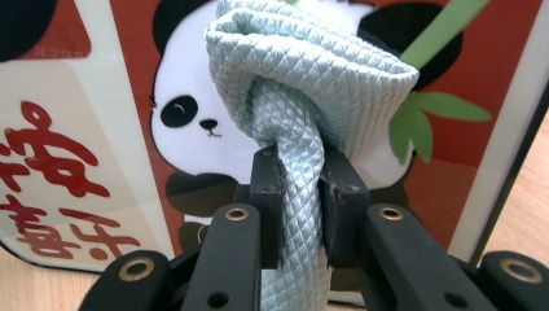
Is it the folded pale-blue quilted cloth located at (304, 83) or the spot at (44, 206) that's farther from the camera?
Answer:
spot at (44, 206)
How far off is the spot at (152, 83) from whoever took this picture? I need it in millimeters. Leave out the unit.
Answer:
106
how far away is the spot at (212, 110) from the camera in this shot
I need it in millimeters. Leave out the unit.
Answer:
99
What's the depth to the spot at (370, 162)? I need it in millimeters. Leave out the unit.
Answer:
99
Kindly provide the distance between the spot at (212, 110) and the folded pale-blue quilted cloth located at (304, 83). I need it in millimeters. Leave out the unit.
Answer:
37
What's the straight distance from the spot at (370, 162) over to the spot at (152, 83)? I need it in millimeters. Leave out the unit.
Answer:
86
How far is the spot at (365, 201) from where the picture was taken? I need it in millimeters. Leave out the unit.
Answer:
75
